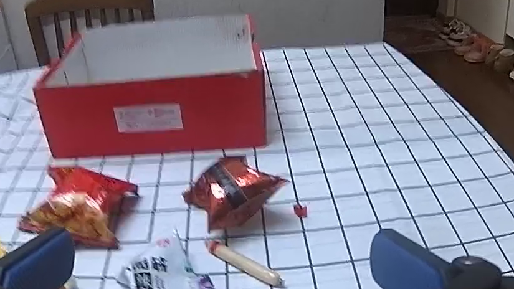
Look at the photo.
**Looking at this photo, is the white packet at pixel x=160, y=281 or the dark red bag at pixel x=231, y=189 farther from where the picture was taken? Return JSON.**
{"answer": "dark red bag"}

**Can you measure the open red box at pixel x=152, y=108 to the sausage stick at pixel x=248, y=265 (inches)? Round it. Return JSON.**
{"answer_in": 9}

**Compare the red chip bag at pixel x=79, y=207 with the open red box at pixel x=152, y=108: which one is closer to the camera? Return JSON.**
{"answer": "red chip bag"}

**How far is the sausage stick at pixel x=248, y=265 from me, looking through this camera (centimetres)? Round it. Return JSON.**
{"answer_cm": 40}

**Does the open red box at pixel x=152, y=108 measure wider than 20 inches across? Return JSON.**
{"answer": false}

